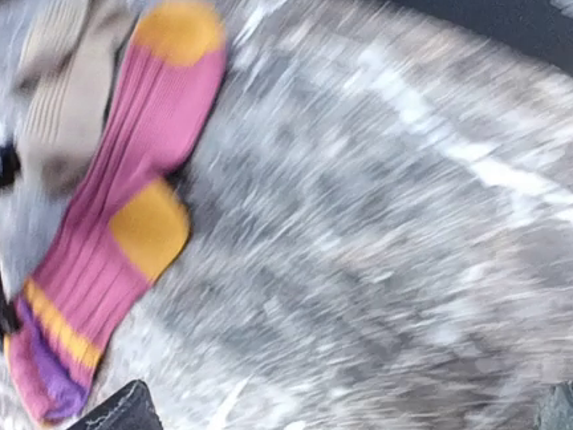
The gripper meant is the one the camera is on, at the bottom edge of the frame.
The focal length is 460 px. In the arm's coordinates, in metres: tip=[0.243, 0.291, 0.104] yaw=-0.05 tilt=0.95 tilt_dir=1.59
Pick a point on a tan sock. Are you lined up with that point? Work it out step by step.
Tan sock: at (76, 36)
Where the gripper would land, going straight down: (373, 413)
Gap right in the picture ≈ -0.228 m
Gap up in the picture ≈ 0.248 m
Picture right, in the arm's axes = (cos(yaw), sin(yaw)) = (cos(-0.05), sin(-0.05)) = (0.999, -0.050)
Picture up, in the arm's axes = (-sin(yaw), cos(yaw)) = (0.050, 0.999)
Move = gap right × picture right + gap up × picture up = -0.228 × (0.999, -0.050) + 0.248 × (0.050, 0.999) = (-0.215, 0.259) m
New position = tip + move = (0.243, 0.291) + (-0.215, 0.259) = (0.028, 0.550) m
Distance to move = √((-0.215)² + 0.259²) = 0.337 m
Lined up (within 0.02 m)? 0.337 ≥ 0.02, so no
